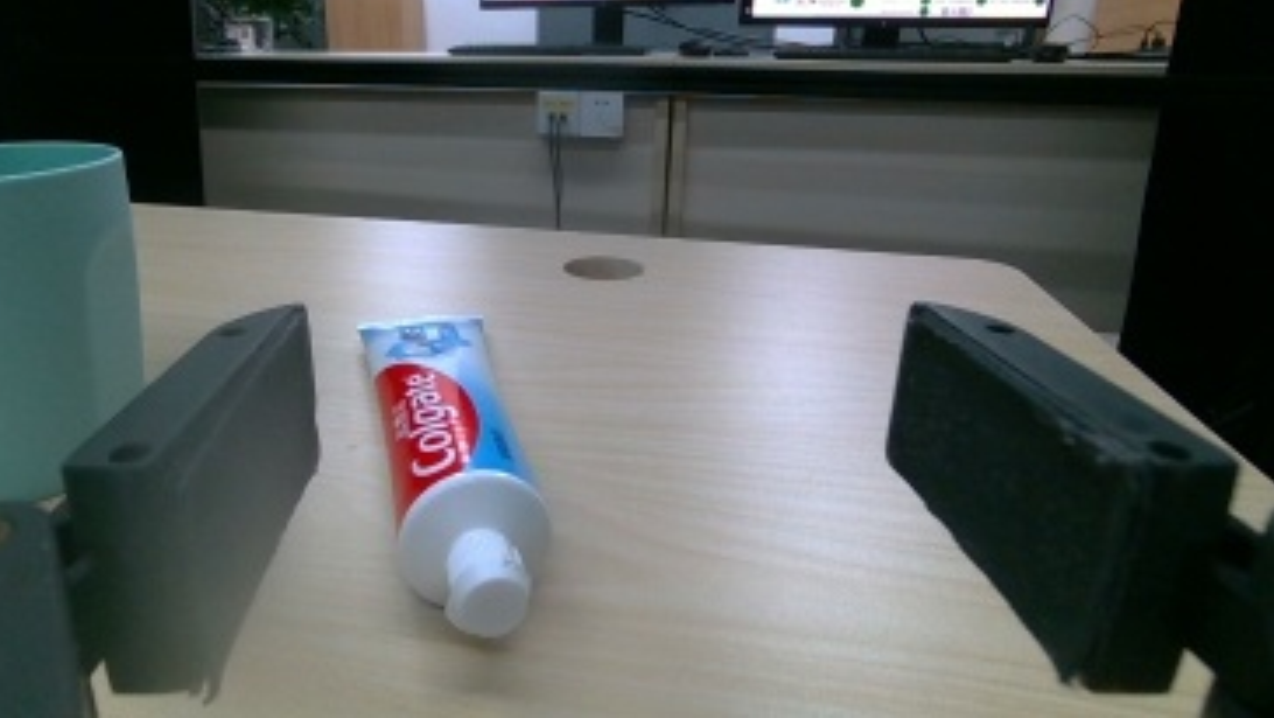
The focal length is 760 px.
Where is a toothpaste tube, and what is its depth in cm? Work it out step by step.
Pixel: (470, 502)
Edge pixels: (392, 486), (527, 465)
Size in pixels = sqrt((527 - 392)**2 + (486 - 465)**2) = 137 px
True size ~ 3.5 cm
Depth = focal length * true size / size in pixels = 760 * 3.5 / 137 = 19.4 cm
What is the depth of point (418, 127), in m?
1.568
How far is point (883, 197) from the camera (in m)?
1.433
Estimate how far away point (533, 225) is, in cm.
158.2
